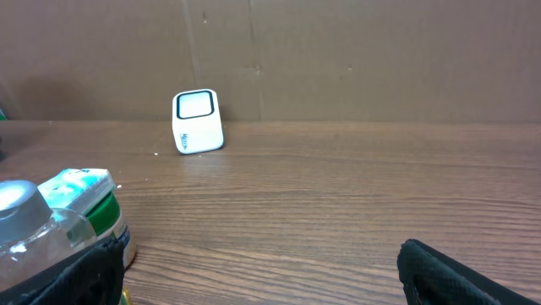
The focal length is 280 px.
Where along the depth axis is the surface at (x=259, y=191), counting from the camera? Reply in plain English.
The surface at (x=259, y=191) sits about 40.7 centimeters away.
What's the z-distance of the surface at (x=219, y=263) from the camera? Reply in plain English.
It's 29.9 centimeters away.
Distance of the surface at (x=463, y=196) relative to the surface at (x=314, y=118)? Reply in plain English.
They're about 32.7 centimeters apart.
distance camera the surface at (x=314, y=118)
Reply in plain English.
Close to 61.5 centimeters.
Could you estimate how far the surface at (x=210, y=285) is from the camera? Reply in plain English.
That's 27.7 centimeters.
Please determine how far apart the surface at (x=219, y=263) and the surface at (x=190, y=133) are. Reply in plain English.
approx 27.4 centimeters
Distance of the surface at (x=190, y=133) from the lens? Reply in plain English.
It's 50.6 centimeters away.
